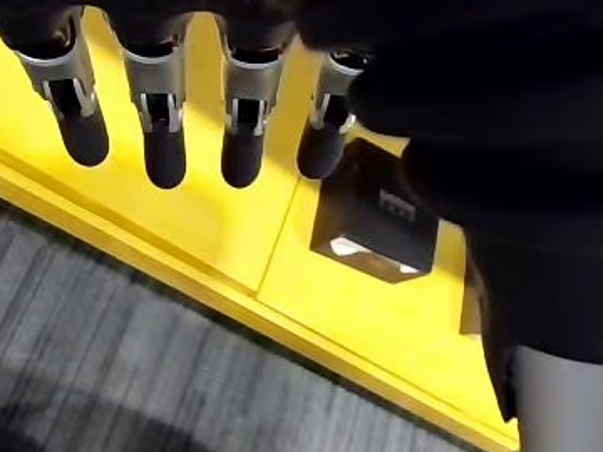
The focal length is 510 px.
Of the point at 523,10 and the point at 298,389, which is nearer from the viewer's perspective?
the point at 523,10

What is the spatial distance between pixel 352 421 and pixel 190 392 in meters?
0.240

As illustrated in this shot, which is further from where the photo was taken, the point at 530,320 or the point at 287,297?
the point at 287,297

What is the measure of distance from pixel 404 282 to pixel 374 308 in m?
0.047

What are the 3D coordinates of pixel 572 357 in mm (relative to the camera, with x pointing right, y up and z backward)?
(43, -21, -84)

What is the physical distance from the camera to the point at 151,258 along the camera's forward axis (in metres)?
0.392

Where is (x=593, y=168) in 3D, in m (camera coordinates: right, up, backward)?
(0.034, 0.007, -0.062)

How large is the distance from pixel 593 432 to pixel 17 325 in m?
0.572

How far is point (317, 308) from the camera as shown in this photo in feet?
1.482

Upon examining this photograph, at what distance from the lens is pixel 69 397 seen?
0.535 m

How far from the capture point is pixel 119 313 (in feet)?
1.910

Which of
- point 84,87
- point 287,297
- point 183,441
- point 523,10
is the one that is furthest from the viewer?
point 183,441

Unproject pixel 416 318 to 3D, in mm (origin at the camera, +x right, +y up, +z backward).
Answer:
(112, -92, -504)

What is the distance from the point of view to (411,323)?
499 mm

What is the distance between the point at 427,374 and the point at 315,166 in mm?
370

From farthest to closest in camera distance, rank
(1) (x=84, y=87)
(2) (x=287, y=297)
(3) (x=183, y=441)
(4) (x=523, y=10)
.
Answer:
(3) (x=183, y=441) > (2) (x=287, y=297) > (1) (x=84, y=87) > (4) (x=523, y=10)

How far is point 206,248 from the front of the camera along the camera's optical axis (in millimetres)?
416

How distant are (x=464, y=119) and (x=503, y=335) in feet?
0.149

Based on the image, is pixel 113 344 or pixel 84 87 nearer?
pixel 84 87

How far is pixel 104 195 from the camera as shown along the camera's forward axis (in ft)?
1.264

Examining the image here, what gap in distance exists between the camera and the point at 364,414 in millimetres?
712

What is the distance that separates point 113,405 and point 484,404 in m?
0.402

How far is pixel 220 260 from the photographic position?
0.420 meters
